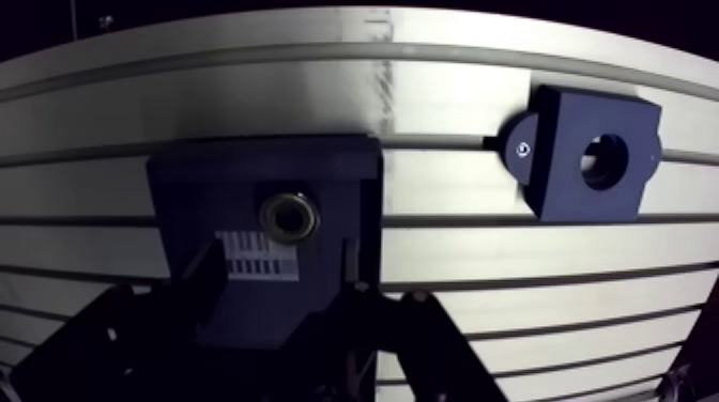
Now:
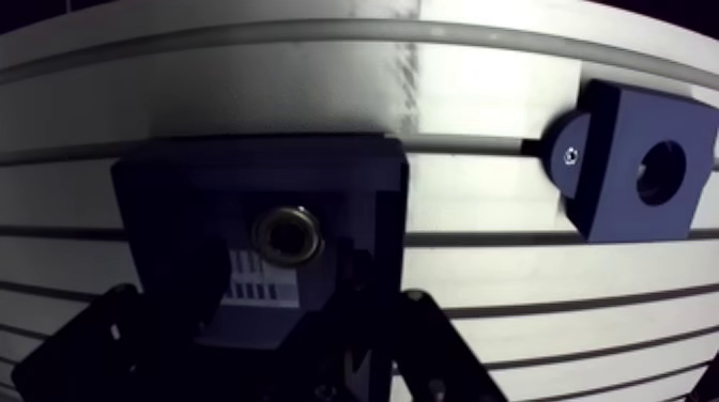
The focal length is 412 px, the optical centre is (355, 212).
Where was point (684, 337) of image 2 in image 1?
[652, 316]
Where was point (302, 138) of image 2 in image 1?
[299, 138]
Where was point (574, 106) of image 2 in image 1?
[525, 108]
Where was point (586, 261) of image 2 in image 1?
[547, 241]
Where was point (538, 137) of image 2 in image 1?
[495, 134]
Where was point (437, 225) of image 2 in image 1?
[412, 208]
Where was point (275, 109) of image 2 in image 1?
[278, 115]
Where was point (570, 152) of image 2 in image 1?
[523, 146]
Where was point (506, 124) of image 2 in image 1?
[468, 124]
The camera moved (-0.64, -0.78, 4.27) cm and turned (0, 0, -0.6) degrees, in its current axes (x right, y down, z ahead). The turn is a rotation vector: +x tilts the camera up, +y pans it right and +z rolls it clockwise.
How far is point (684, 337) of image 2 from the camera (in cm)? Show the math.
In image 1: (652, 316)
Lens distortion: too large to triangulate
Depth ≈ 25.2 cm
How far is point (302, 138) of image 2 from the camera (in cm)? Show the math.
In image 1: (299, 138)
Lens distortion: small
With the camera's turn undone = (299, 138) rotated by (0, 0, 0.6) degrees = (300, 137)
Parallax in x = 300 − 302 = -2 px, too small to triangulate
Depth ≈ 17.3 cm
